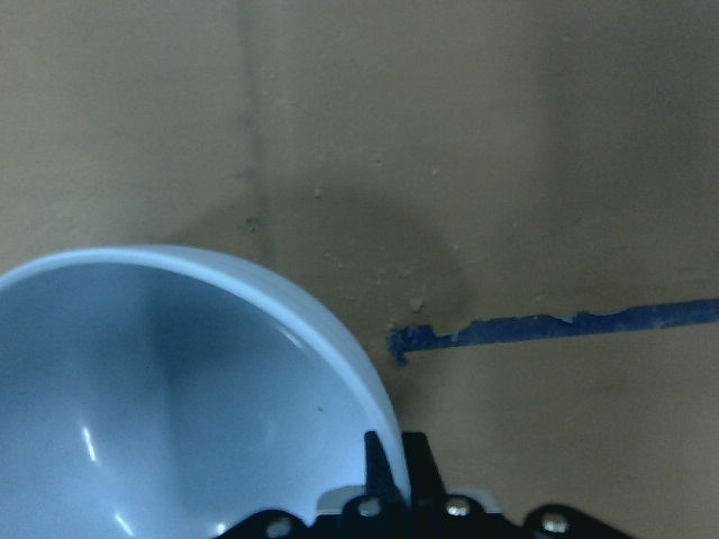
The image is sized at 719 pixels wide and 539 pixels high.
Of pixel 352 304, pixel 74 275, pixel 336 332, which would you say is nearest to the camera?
pixel 74 275

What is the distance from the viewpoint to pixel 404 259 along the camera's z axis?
20.3 centimetres

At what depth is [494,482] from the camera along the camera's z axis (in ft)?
0.72

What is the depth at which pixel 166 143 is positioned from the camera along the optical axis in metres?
0.20

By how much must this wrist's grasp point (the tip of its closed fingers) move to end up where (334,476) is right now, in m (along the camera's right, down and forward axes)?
(-0.023, 0.016, 0.027)

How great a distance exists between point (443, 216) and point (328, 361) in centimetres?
7.3

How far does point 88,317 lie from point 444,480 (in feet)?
0.50

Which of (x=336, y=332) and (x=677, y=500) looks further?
(x=677, y=500)

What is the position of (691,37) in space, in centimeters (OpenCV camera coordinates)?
(12.3, -8.7, 19.4)

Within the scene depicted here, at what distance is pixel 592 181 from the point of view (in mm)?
201

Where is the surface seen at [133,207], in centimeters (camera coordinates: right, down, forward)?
(-8.8, -2.4, 19.9)

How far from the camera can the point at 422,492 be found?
12.3 cm

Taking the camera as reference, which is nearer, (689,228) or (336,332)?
(336,332)

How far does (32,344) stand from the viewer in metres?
0.15

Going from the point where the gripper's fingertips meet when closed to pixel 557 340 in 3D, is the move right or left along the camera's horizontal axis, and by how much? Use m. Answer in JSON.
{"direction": "right", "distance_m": 0.067}

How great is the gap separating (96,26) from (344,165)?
0.10m

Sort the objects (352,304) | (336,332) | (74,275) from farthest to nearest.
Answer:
1. (352,304)
2. (336,332)
3. (74,275)

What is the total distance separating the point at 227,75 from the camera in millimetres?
192

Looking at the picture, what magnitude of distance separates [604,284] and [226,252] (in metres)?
0.15

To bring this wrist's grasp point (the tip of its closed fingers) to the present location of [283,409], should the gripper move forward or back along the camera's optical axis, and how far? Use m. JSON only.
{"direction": "forward", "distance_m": 0.032}

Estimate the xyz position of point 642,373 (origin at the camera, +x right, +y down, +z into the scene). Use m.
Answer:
(0.115, 0.043, 0.214)

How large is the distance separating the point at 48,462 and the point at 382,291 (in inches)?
4.98

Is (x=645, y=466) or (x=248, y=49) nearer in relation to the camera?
(x=248, y=49)

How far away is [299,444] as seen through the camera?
0.632 ft

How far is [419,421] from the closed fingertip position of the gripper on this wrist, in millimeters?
54

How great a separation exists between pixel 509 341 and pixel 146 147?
0.525 ft

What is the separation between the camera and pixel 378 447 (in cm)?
14.4
